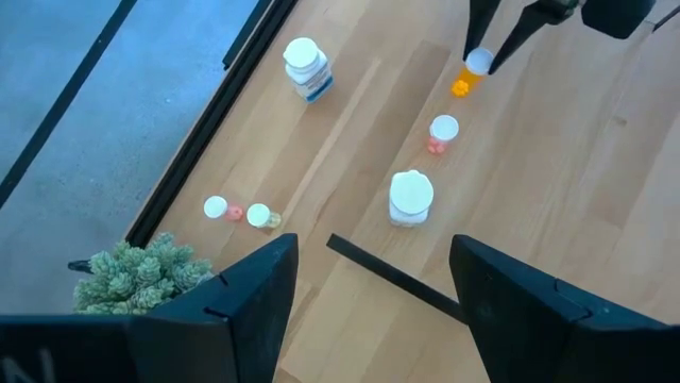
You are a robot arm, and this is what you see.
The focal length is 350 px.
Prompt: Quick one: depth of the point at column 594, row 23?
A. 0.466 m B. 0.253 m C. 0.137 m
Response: B

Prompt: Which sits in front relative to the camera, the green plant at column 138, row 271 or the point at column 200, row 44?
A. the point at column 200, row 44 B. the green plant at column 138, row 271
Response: B

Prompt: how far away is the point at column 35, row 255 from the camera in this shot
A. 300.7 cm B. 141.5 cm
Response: B

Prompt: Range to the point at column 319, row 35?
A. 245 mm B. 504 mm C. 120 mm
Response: B

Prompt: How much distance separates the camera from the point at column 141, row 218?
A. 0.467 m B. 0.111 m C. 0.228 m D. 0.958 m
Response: A

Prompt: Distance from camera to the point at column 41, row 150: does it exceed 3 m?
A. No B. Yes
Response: A

